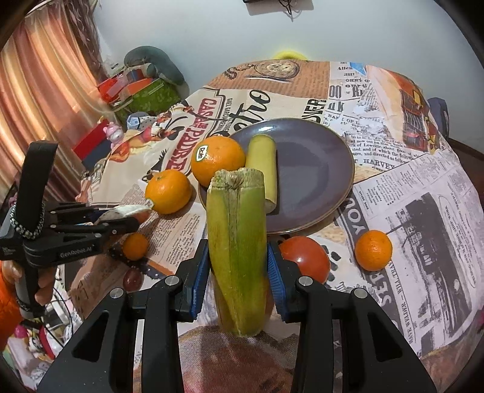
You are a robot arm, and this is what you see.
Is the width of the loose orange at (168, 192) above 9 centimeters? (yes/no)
no
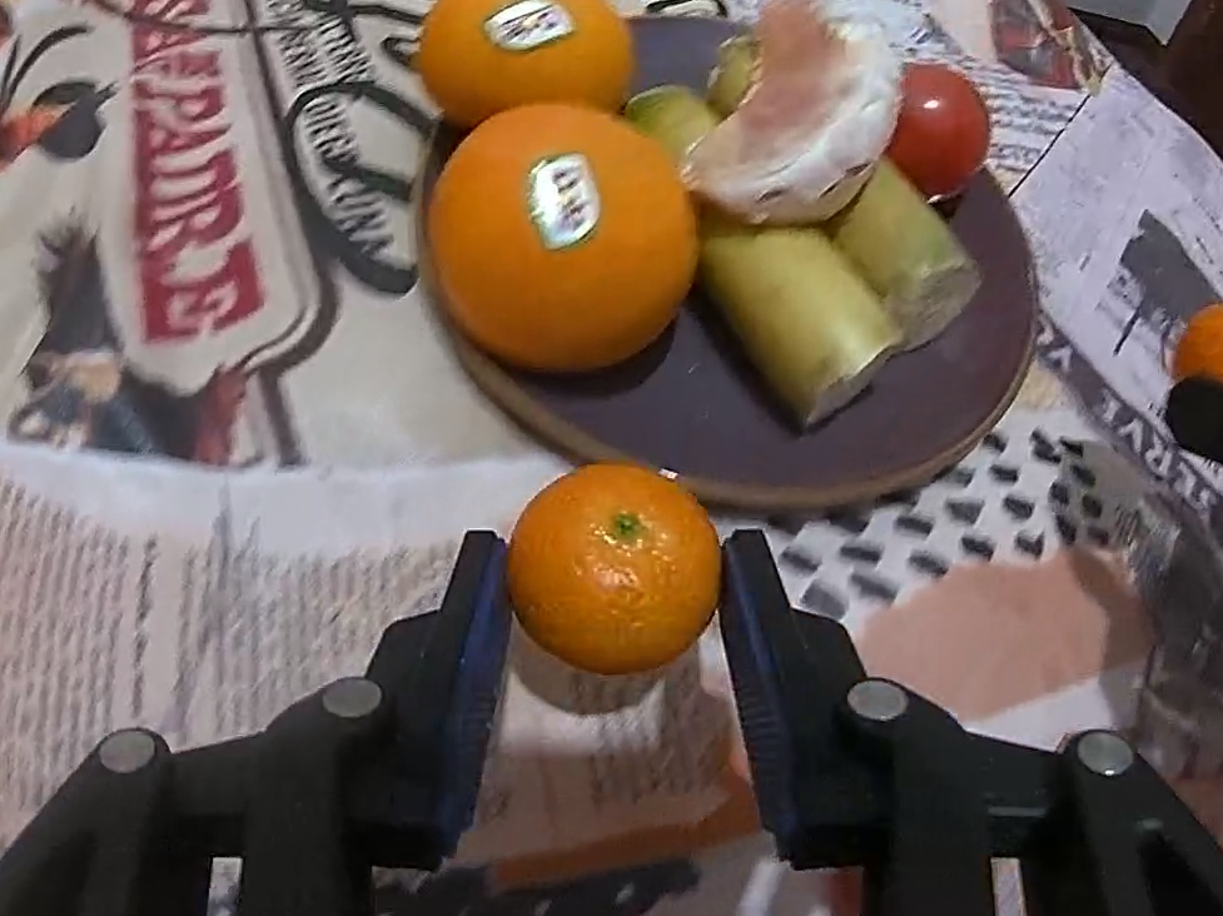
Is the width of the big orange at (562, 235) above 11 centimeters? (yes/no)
no
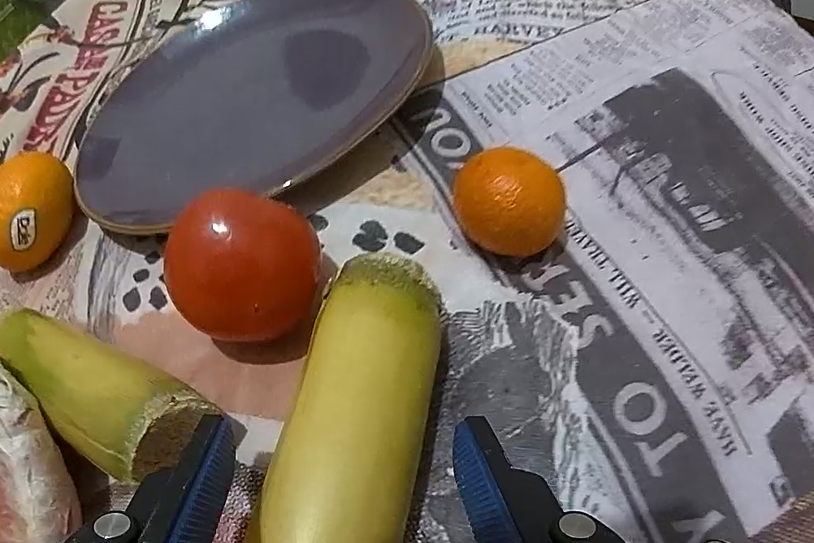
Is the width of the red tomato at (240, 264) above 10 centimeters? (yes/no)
no
